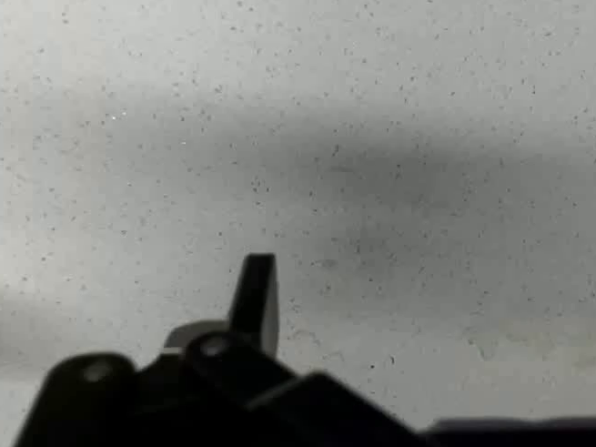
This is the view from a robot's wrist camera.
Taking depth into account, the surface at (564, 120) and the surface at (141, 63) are 291 mm apart.
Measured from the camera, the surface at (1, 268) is 463 mm away.
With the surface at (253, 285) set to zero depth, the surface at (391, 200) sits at 326 mm.
